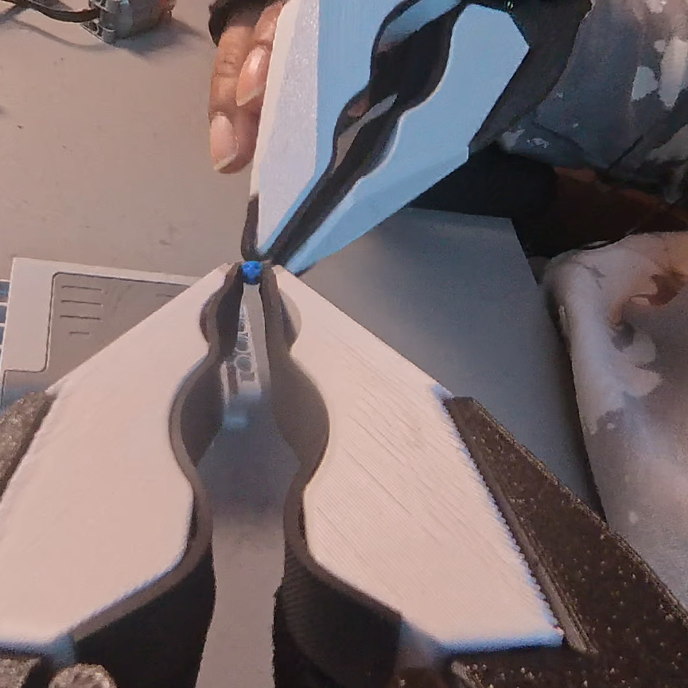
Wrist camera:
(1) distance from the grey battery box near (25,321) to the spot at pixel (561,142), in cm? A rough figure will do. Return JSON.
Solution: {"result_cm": 31}
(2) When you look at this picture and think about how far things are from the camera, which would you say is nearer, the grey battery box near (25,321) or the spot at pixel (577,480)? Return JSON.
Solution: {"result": "grey battery box near (25,321)"}
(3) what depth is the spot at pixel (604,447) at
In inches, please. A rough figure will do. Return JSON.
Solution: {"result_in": 10}
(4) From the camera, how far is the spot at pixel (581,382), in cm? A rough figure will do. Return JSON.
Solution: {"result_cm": 29}
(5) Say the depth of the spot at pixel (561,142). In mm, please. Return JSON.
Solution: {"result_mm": 378}
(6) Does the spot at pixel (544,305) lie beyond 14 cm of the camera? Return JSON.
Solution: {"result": true}
